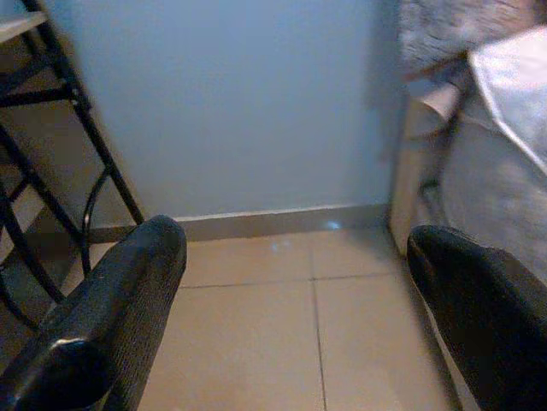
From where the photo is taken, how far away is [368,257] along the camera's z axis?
0.956m

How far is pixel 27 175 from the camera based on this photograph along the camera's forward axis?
0.842m

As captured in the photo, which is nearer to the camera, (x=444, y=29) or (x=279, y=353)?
(x=444, y=29)

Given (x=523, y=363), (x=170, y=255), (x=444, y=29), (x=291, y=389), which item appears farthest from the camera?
(x=291, y=389)

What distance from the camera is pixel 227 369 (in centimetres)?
78.5

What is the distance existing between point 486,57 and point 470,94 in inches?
2.48

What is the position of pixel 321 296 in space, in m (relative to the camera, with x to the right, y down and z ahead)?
(0.124, 0.232, 0.885)

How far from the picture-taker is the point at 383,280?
0.896 meters

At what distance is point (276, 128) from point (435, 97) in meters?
0.378

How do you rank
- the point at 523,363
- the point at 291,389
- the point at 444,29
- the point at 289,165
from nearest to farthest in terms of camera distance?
the point at 523,363 < the point at 444,29 < the point at 291,389 < the point at 289,165

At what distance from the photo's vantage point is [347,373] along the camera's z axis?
2.466 ft

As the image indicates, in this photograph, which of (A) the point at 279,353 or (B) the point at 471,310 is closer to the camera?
(B) the point at 471,310

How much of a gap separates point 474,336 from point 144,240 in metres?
0.075

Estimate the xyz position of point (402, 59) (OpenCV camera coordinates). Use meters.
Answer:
(0.199, -0.224, 0.528)

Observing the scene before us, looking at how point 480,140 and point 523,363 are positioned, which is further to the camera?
point 480,140

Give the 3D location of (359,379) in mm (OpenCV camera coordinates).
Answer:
(184, 371, 741)

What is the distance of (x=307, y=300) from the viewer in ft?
2.896

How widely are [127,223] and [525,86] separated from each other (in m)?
0.982

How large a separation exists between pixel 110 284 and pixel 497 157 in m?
0.518

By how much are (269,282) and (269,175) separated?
0.936 ft

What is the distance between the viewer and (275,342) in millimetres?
816

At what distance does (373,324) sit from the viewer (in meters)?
0.821

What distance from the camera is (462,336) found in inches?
3.04
